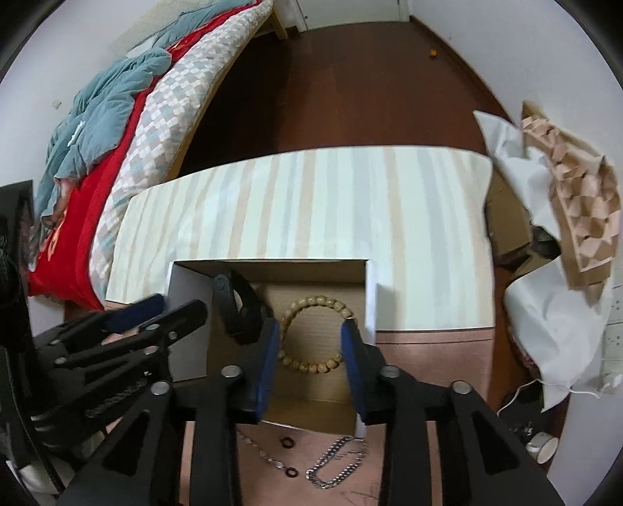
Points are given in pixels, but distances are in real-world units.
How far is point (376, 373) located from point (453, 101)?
45.23 inches

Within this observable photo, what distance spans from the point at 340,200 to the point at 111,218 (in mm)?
418

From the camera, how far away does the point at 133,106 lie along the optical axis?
1.351ft

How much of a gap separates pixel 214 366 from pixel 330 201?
0.214 meters

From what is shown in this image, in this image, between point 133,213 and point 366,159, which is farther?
point 133,213

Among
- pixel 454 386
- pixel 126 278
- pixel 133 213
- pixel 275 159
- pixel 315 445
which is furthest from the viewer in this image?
pixel 133 213

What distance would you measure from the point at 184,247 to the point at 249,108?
3.457ft

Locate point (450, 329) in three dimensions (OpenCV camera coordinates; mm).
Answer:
(123, 57, 179)

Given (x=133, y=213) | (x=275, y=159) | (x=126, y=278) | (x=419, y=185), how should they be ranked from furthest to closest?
1. (x=133, y=213)
2. (x=126, y=278)
3. (x=275, y=159)
4. (x=419, y=185)

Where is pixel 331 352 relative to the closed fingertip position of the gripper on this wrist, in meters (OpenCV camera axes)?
(0.018, 0.041, 0.072)

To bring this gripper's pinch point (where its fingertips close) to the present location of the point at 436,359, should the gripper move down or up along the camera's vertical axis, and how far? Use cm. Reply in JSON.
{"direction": "down", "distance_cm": 4.6}

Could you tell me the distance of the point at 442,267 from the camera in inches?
7.69

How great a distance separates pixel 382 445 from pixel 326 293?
0.156m

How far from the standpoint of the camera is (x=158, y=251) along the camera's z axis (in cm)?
29.4

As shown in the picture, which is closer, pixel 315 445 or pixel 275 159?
pixel 315 445

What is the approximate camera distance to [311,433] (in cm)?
18.5

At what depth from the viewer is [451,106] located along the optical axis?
28.13 inches

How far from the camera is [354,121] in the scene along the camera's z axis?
80.0cm

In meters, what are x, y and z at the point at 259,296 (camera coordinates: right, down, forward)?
(-0.050, 0.031, 0.233)

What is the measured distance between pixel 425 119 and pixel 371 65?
1.692 ft

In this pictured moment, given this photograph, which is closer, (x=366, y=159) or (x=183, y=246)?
(x=366, y=159)

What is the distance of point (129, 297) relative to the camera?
0.959 ft

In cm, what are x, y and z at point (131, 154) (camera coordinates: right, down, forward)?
(-39.9, -24.7, 38.5)

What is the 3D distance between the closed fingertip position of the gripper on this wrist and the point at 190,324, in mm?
75

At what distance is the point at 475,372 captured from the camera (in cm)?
16.1

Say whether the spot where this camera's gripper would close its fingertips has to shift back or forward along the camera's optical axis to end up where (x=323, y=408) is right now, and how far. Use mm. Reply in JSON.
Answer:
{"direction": "forward", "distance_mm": 45}

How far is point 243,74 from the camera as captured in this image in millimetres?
1163
